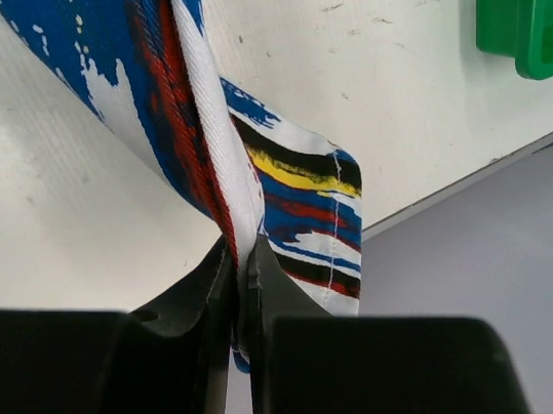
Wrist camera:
Q1. whether pixel (x=166, y=193) is farther from the viewer than pixel (x=419, y=289)
True or false?
A1. False

Q2. Straight-line distance, pixel (x=419, y=289) to pixel (x=549, y=400) in cm? Tell me briefly.
A2. Measured point to point, pixel (x=419, y=289) and pixel (x=549, y=400) are 11.6 cm apart.

Q3. So how far away from us is pixel (x=275, y=281) in this picture in cm? Tell me briefly.
A3. The camera sees pixel (x=275, y=281) at a depth of 9.9 cm.

Q4. Is pixel (x=549, y=400) set back farther from the camera than pixel (x=542, y=196)? True or false?
A4. False

Q5. In this picture, how far from the camera is pixel (x=56, y=163) in cm? Tell me briefly.
A5. The camera is separated from pixel (x=56, y=163) by 25.3 cm.

Q6. Quick one: depth of pixel (x=390, y=174) in cm? Tell me briefly.
A6. The z-distance from the camera to pixel (x=390, y=174) is 35.7 cm.

Q7. Between pixel (x=275, y=281) and pixel (x=166, y=193), what's the distance in cm? Tell me briefly.
A7. Pixel (x=275, y=281) and pixel (x=166, y=193) are 20.7 cm apart.

Q8. Length of the straight line joining pixel (x=542, y=196) and pixel (x=390, y=174) in cm? Tell me briefly.
A8. The 3D distance between pixel (x=542, y=196) and pixel (x=390, y=174) comes to 16.8 cm.

